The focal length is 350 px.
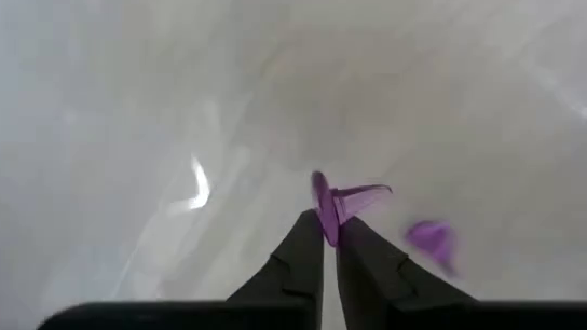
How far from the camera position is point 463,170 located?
0.430 feet

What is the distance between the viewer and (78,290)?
0.141 meters

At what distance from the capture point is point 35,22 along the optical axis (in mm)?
96

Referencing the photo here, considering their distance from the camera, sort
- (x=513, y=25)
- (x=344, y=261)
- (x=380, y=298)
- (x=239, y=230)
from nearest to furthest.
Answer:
(x=380, y=298) < (x=344, y=261) < (x=513, y=25) < (x=239, y=230)

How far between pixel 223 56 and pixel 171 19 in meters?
0.017

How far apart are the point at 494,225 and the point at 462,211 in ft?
0.062

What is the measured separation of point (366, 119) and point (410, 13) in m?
0.035

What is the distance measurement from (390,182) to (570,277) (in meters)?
0.115

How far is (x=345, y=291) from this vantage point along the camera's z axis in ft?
0.282

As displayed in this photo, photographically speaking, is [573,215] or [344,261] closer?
[344,261]

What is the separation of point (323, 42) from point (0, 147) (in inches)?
4.20

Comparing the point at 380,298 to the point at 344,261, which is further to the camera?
the point at 344,261

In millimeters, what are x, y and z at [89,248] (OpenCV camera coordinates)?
(-78, 32, 132)

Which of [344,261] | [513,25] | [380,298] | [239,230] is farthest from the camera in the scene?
[239,230]

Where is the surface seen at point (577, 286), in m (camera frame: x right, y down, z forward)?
(0.141, 0.060, 0.170)

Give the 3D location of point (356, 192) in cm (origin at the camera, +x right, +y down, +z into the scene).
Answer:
(2.4, 1.0, 13.1)

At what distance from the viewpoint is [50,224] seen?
12.6 cm

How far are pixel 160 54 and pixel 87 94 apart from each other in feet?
0.085

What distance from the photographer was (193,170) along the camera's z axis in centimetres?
12.1

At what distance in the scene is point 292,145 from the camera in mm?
120

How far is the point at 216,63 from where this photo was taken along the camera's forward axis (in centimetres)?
10.5

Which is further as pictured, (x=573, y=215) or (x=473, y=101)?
(x=573, y=215)

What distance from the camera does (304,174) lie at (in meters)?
0.125
